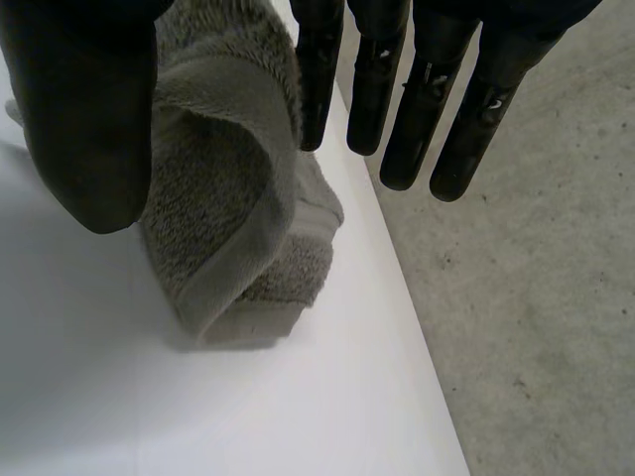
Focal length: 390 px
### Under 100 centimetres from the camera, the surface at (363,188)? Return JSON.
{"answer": true}

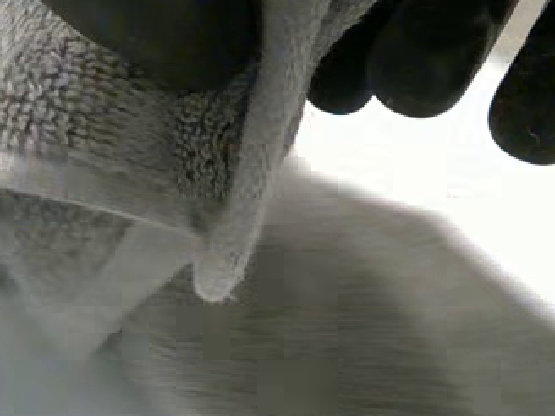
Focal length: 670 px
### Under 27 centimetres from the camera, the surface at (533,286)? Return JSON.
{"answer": false}

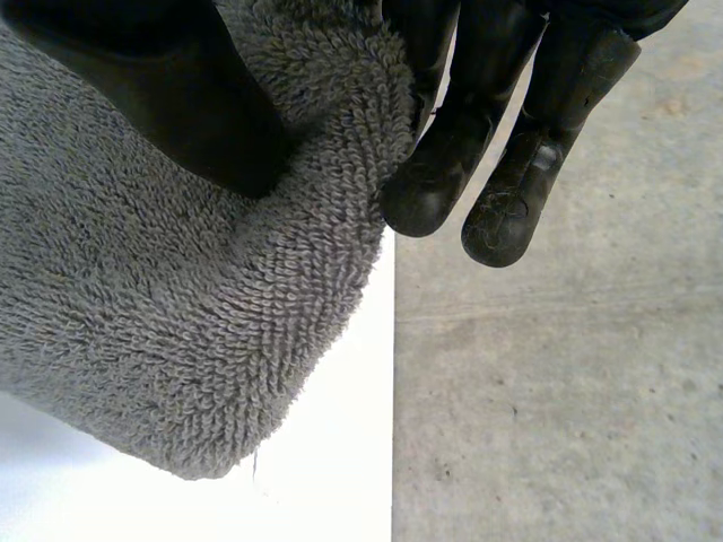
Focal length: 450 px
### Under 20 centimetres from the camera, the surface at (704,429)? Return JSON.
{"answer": false}

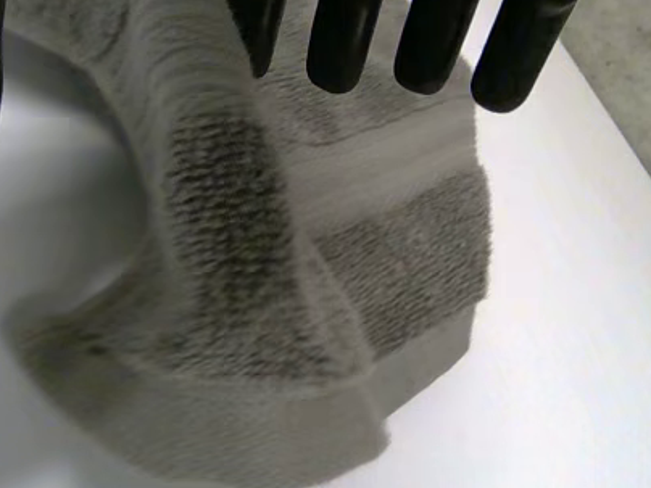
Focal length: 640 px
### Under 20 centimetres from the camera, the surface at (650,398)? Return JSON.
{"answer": false}

